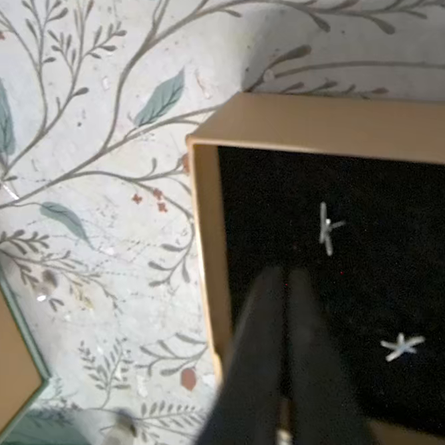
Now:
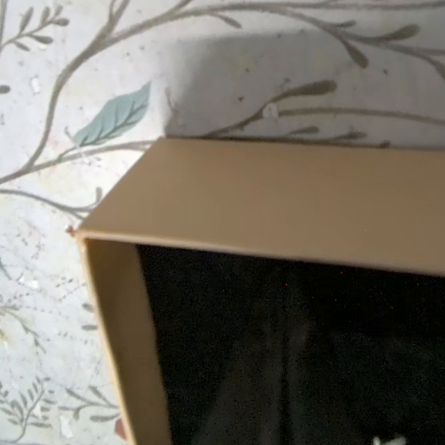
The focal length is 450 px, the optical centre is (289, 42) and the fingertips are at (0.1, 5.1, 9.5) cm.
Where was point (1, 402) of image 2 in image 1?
[89, 368]
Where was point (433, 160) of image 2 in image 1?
[385, 91]
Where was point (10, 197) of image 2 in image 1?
[91, 177]
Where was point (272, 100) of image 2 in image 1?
[268, 67]
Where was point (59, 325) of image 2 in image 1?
[131, 286]
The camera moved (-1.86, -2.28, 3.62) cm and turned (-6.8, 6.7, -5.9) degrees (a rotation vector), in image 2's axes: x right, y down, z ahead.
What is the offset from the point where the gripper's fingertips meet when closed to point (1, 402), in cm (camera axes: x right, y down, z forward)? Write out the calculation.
In image 1: (89, 368)
Lens distortion: small
With the camera's turn undone = (89, 368) rotated by (6.8, -6.7, 5.9) degrees = (10, 286)
Parallax in y = 286 - 402 = -116 px
Pixels from centre = 286 - 42 = 244 px
Depth = (focal length * move down - pixels from centre * move ahead) / parallax = (450 * (-2.28) - 244 * 3.62) / (-116) = (-1026 - 883.28) / (-116) = -1909.28 / (-116) = 16.5 cm
Right of the camera ≈ -10.6 cm
Down from the camera ≈ 12.4 cm
From the fingertips = (right, down, depth) - fingertips = (-10.6, 12.4, 16.5) - (0.1, 5.1, 9.5) = (-10.7, 7.3, 7.0) cm
Between the fingers? no
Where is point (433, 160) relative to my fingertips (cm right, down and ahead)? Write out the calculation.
In image 1: (385, 91)
Lens distortion: small
With the camera's turn undone = (385, 91) rotated by (6.8, -6.7, 5.9) degrees = (328, 44)
Parallax in y = 44 - 160 = -116 px
Pixels from centre = 44 - 42 = 2 px
Depth = (focal length * move down - pixels from centre * move ahead) / parallax = (450 * (-2.28) - 2 * 3.62) / (-116) = (-1026 - 7.24) / (-116) = -1033.24 / (-116) = 8.9 cm
Right of the camera ≈ 2.9 cm
Down from the camera ≈ 2.2 cm
From the fingertips = (right, down, depth) - fingertips = (2.9, 2.2, 8.9) - (0.1, 5.1, 9.5) = (2.8, -2.9, -0.6) cm
Between the fingers? no
